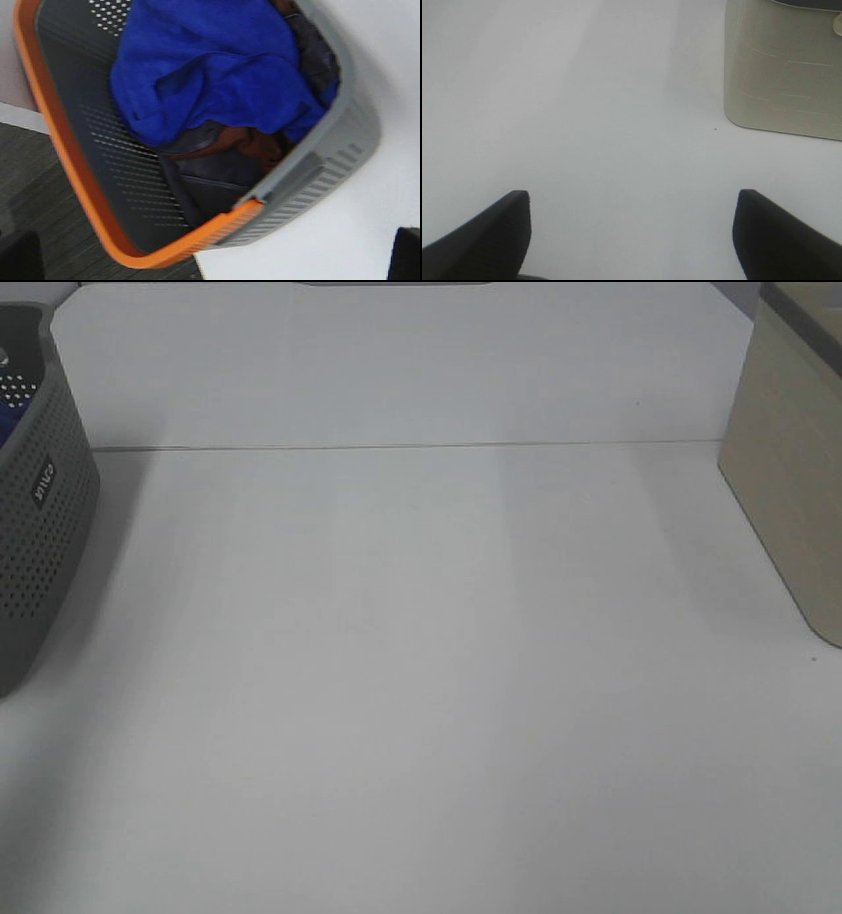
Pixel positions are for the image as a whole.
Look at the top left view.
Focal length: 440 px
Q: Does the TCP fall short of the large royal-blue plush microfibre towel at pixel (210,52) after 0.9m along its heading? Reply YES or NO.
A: NO
